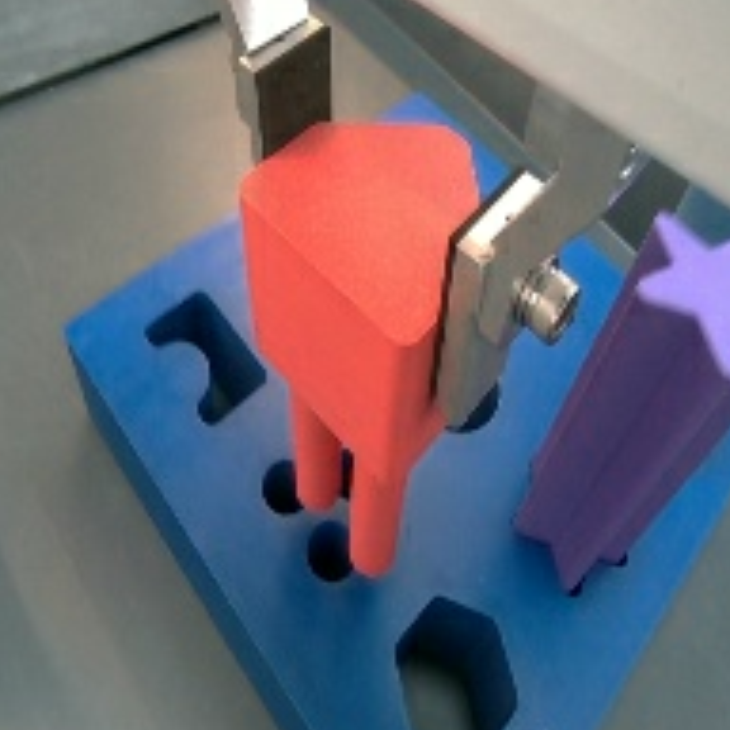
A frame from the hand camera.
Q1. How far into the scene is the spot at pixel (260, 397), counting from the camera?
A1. ~24.5cm

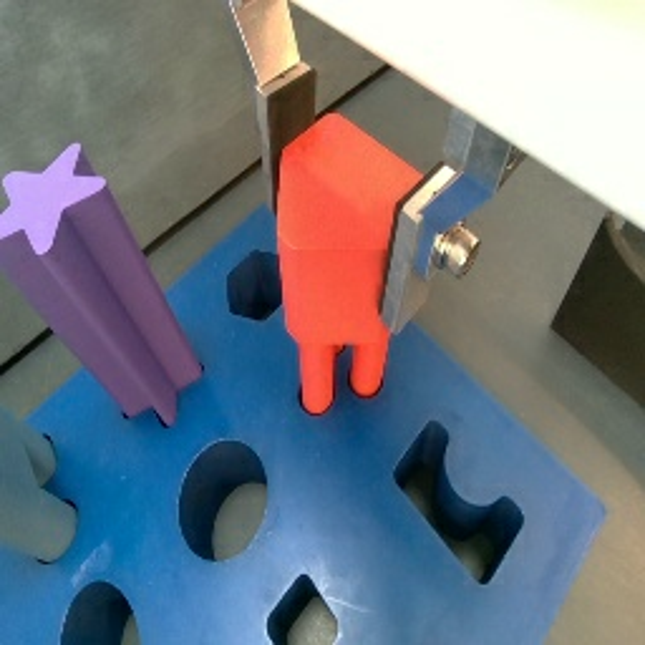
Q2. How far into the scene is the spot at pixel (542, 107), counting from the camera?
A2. ~6.3cm

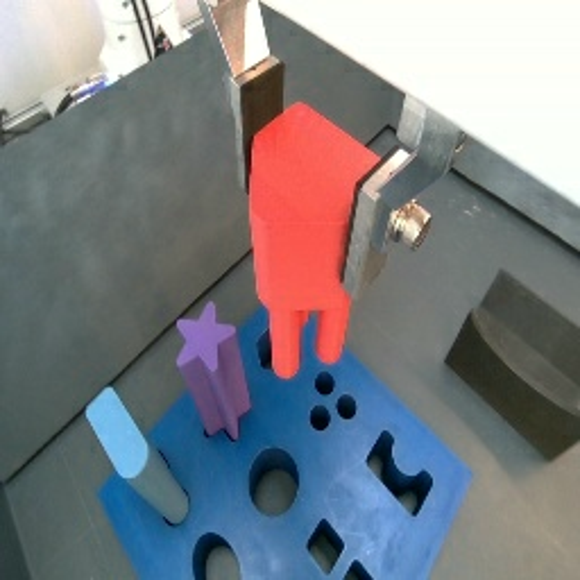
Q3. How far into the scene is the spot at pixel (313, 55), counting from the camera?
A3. ~51.4cm

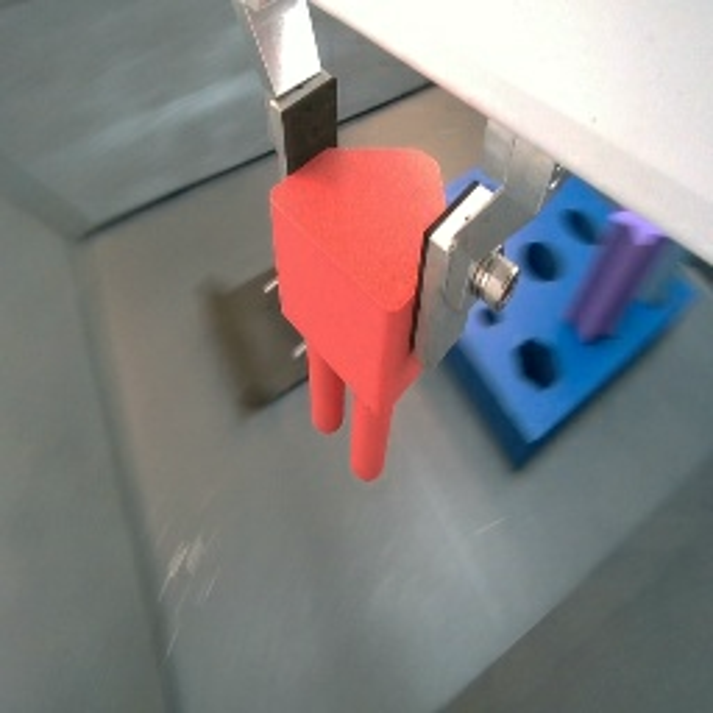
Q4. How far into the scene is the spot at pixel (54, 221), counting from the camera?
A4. ~52.2cm

